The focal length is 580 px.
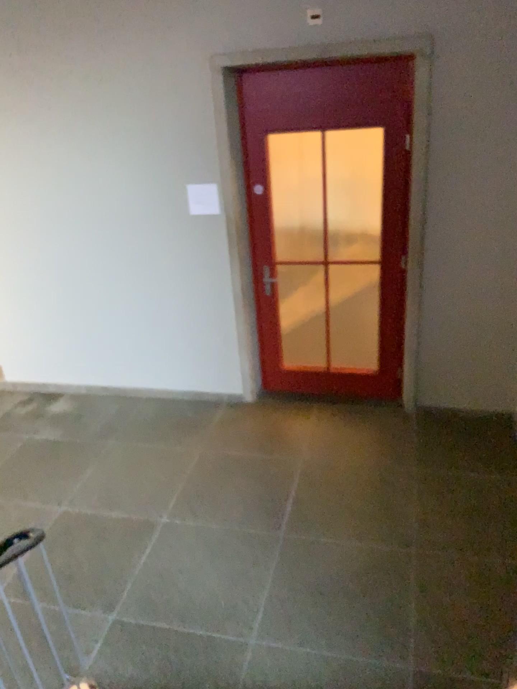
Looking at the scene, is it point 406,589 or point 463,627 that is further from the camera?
point 406,589

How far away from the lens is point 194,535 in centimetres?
337

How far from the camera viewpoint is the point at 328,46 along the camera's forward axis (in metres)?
3.36

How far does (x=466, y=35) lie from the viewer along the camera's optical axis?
3166 millimetres

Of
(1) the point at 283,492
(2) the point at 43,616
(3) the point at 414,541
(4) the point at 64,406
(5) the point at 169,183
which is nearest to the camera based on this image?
(2) the point at 43,616

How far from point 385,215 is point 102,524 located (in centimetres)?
265

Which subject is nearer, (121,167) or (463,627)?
(463,627)

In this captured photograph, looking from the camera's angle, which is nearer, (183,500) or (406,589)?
(406,589)

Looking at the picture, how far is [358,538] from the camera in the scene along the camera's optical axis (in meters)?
3.25

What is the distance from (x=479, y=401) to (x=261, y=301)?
170 centimetres

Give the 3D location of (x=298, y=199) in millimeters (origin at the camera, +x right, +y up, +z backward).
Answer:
(280, 930, -3922)

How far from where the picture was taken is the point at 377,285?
4.05 metres

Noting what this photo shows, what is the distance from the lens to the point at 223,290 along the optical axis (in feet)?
13.8

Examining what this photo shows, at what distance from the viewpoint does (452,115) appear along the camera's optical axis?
3352 mm

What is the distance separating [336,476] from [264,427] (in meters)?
0.76

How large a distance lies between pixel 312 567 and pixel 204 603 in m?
0.59

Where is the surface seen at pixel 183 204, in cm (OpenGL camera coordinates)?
(-51, 91, -399)

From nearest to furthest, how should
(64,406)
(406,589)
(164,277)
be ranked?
(406,589), (164,277), (64,406)

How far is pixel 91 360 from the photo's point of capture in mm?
4793

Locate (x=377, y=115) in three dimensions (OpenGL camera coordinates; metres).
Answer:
(0.74, 1.37, -3.60)

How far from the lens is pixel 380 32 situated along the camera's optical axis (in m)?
3.26

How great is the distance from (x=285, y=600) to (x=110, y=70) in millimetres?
3304

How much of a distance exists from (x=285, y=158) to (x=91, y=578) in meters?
2.79
